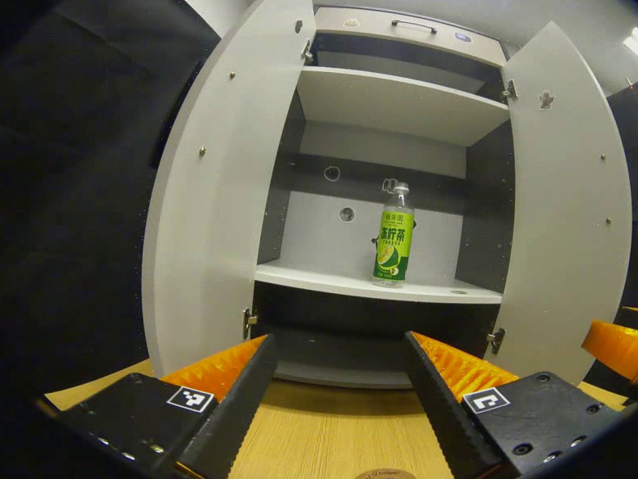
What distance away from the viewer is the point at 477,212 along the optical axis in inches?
22.97

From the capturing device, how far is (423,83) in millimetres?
427

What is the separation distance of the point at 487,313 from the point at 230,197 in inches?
20.89

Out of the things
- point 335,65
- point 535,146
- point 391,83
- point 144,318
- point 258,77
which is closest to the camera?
point 144,318

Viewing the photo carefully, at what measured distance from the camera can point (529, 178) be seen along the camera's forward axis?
35.7 centimetres

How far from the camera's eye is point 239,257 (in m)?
0.341

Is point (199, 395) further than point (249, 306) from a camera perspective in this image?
No

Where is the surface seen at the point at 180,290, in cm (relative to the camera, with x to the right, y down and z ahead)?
(-11.9, 5.1, 19.8)

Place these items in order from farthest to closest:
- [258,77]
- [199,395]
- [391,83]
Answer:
[391,83] > [258,77] > [199,395]

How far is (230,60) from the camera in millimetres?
182

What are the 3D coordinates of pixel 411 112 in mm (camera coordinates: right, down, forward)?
(224, -353, 543)

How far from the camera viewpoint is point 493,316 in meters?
0.419

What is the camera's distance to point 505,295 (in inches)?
15.59

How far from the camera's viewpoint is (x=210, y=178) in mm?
225

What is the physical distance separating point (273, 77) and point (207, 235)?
275mm

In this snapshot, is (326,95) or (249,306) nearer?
(249,306)

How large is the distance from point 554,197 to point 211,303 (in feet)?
1.691

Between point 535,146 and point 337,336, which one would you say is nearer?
point 535,146

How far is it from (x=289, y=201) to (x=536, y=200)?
59.1 centimetres

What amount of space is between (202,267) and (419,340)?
203 mm

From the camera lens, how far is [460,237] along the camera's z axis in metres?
0.668

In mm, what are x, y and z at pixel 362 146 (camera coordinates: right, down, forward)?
(120, -294, 684)

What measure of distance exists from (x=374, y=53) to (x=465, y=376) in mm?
746
